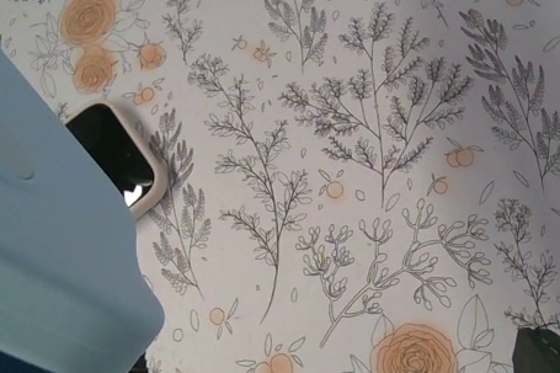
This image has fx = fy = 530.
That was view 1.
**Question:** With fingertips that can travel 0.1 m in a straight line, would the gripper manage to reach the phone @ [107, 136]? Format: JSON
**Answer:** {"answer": false}

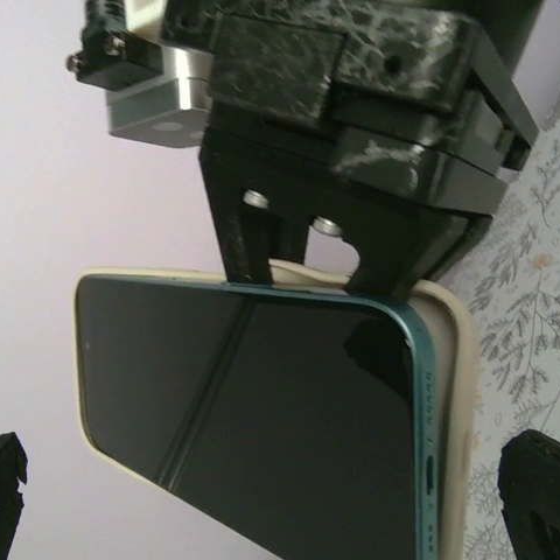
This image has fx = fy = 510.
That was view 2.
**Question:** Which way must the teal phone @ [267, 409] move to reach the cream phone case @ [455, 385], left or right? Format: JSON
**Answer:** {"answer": "right"}

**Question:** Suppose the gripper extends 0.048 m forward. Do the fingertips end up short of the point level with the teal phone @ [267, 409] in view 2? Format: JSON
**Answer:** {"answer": false}

